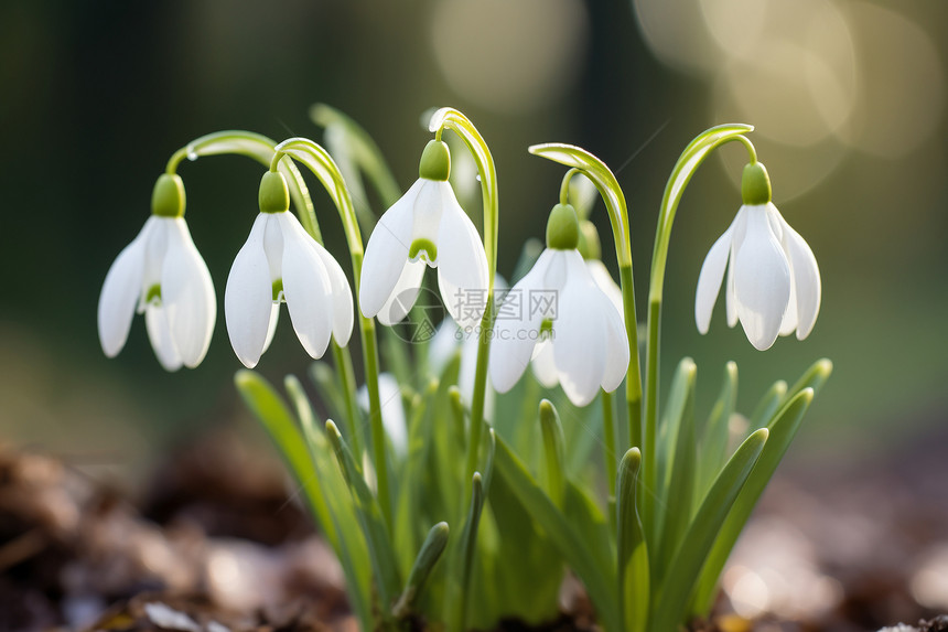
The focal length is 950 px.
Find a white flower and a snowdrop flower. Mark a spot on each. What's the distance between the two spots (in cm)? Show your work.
White flower: at (423, 245), depth ≈ 15.0 cm
Snowdrop flower: at (560, 321), depth ≈ 14.7 cm
Gap across the image ≈ 2.4 cm
Depth gap = 15.0 - 14.7 = 0.3 cm
Straight-line distance = √(gap across the image² + depth gap²) = √(2.4² + 0.3²) = 2.4 cm
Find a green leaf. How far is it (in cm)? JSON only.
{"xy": [751, 495], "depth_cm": 17.1}
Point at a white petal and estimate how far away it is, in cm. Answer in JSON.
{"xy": [249, 297], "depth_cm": 15.0}
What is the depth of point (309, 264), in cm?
14.9
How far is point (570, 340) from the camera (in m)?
0.145
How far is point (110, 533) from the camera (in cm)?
23.3
